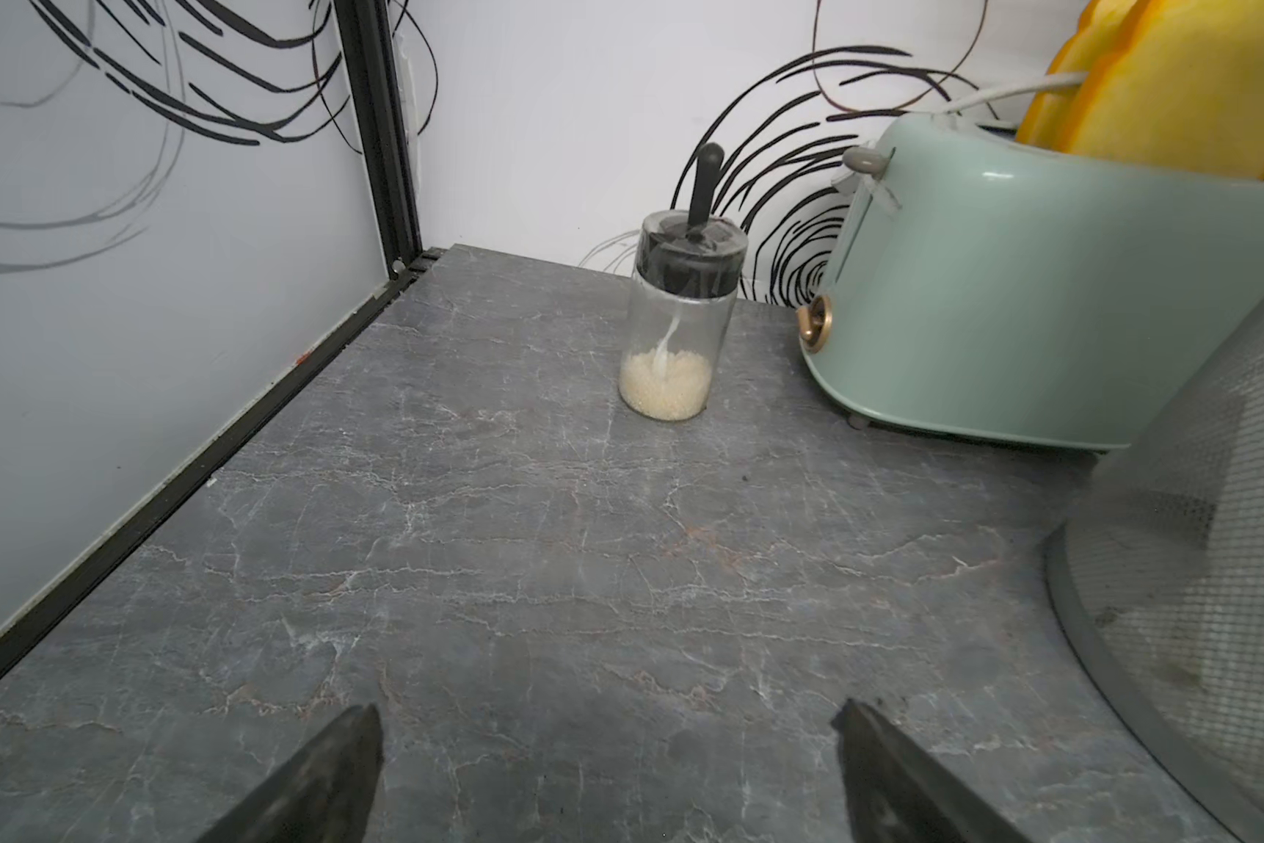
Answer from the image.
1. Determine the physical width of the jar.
about 60 millimetres
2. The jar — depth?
about 264 millimetres
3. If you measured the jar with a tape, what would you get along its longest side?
about 114 millimetres
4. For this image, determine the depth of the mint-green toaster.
about 262 millimetres
